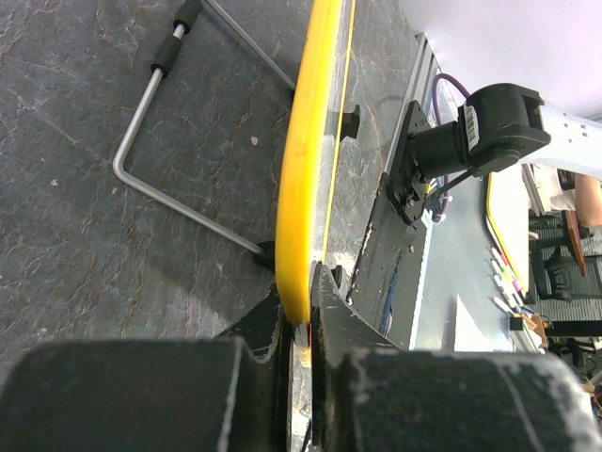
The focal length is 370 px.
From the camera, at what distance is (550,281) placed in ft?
10.49

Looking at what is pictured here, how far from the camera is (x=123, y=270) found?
7.13 inches

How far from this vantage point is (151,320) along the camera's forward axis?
0.615 feet

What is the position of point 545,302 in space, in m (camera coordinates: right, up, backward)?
(2.064, -0.657, -3.164)

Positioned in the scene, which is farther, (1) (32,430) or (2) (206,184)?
(2) (206,184)

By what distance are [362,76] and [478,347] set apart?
42.0 cm

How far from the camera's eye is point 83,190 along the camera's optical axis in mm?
173

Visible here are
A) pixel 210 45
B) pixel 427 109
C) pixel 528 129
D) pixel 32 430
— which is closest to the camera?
pixel 32 430

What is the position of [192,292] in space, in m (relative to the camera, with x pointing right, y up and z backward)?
(-0.065, -0.037, -0.208)

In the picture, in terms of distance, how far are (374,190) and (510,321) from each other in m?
0.53

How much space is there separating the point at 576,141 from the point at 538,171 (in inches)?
44.57

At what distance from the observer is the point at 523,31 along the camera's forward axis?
0.63 metres

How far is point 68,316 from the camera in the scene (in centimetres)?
15.9

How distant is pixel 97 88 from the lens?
0.19 metres

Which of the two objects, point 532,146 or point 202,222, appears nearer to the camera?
point 202,222

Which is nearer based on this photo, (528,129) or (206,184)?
(206,184)

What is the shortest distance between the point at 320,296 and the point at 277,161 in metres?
0.19

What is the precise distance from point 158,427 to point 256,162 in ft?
0.81

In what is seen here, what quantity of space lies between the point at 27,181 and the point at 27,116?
0.03m

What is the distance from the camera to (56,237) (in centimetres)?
16.1

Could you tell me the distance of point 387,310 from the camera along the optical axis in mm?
369

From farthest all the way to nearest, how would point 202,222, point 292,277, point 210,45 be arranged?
point 210,45, point 202,222, point 292,277

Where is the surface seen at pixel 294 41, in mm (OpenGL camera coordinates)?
(-11, 168, -334)
